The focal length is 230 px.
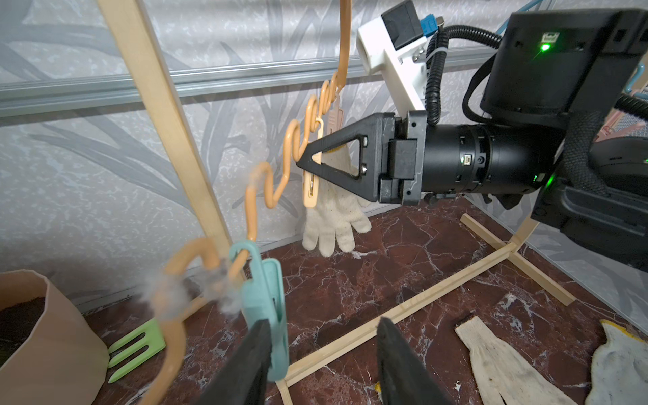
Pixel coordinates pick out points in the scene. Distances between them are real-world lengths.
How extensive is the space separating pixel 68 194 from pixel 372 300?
586mm

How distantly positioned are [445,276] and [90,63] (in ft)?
2.405

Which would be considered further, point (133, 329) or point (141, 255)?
point (141, 255)

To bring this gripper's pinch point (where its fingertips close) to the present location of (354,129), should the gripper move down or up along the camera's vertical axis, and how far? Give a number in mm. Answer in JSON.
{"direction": "up", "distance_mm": 102}

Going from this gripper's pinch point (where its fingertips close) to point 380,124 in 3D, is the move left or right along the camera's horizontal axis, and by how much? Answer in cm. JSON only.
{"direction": "right", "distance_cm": 4.3}

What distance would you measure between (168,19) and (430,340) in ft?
2.148

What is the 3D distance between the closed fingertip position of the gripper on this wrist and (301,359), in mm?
388

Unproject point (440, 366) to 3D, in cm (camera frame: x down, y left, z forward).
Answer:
(27.7, -21.1, 40.7)

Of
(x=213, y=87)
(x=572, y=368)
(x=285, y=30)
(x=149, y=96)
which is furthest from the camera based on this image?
(x=572, y=368)

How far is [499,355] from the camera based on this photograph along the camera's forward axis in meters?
0.409

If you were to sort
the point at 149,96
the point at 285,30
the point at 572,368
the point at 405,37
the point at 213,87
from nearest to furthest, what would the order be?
the point at 149,96 < the point at 405,37 < the point at 213,87 < the point at 285,30 < the point at 572,368

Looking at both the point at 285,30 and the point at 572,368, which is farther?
the point at 572,368

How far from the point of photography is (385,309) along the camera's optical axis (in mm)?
478

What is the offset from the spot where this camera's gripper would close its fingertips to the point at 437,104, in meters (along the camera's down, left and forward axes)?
(-0.121, -0.090, 0.082)

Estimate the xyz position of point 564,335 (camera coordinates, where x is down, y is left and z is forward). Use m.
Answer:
(0.247, -0.474, 0.444)

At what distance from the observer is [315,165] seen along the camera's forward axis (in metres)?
0.198

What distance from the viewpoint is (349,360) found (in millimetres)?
411

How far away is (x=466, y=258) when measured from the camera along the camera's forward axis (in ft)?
1.891

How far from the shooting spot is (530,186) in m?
0.183

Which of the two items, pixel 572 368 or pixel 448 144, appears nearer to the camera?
pixel 448 144

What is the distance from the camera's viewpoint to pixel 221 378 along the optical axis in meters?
0.065

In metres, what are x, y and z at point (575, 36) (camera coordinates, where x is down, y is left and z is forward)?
(-0.087, -0.143, 0.128)

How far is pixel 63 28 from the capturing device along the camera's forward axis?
0.921 ft

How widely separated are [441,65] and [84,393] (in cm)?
61.7

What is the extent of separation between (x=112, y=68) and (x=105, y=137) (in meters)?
0.102

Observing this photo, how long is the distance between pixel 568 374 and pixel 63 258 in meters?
0.948

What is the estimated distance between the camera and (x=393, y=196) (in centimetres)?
18.1
